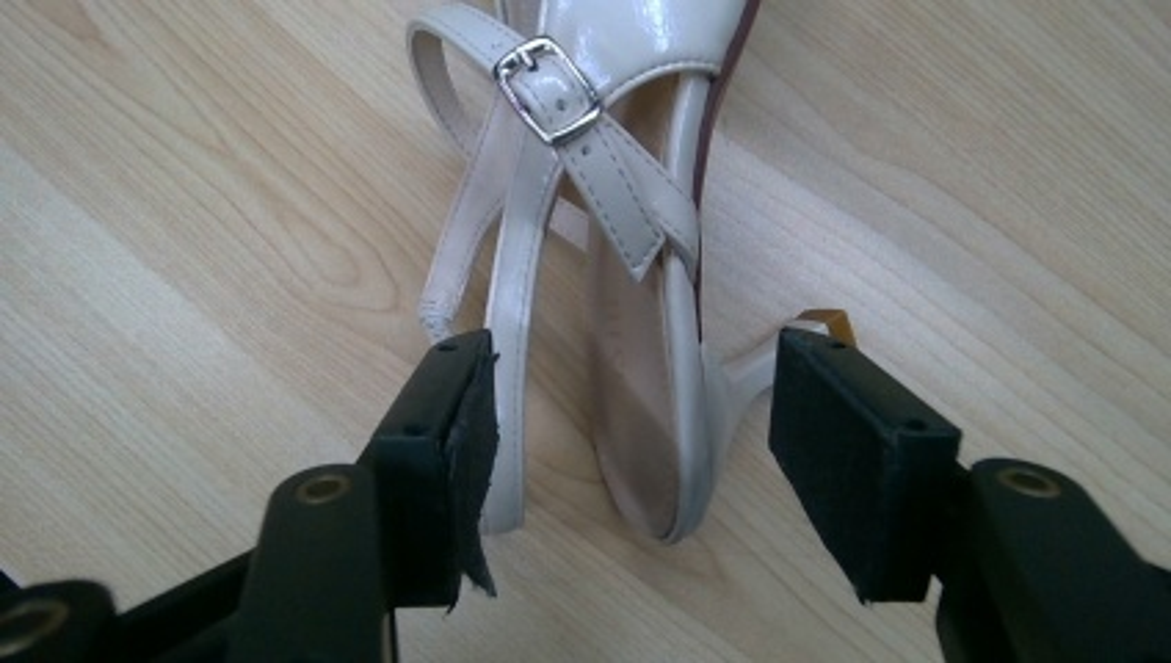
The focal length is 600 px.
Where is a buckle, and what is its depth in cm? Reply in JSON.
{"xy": [539, 48], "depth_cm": 9.9}
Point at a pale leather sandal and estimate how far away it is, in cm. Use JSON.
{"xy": [620, 53], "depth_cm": 10.9}
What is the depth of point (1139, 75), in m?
0.183
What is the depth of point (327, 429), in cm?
16.4
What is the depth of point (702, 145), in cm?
12.0
